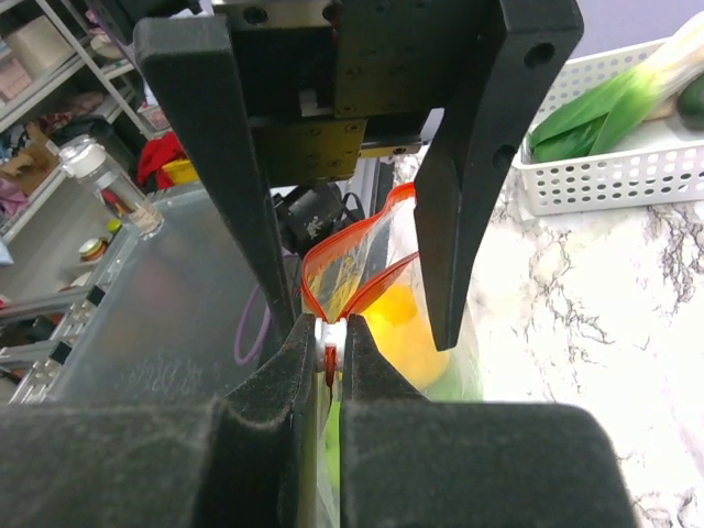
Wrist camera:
jaw tips to the basket seen at column 656, row 167 forward along the gripper's axis - 267 mm.
left/right shift for the basket seen at column 656, row 167 - 309 mm to the right.
